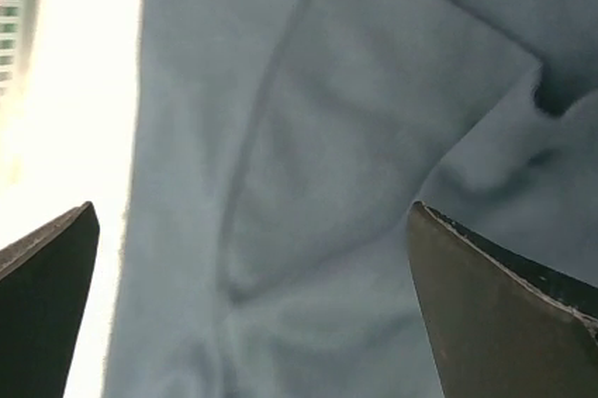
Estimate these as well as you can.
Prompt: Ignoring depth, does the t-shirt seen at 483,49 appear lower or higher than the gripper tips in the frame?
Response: In the frame, the t-shirt seen at 483,49 appears higher than the gripper tips.

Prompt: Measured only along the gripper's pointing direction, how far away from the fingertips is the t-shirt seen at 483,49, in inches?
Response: Close to 2.2 inches.

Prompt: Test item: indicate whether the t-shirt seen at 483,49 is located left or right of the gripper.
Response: Right for the t-shirt seen at 483,49.

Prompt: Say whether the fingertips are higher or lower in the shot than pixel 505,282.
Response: In the shot, the fingertips appear higher than pixel 505,282.

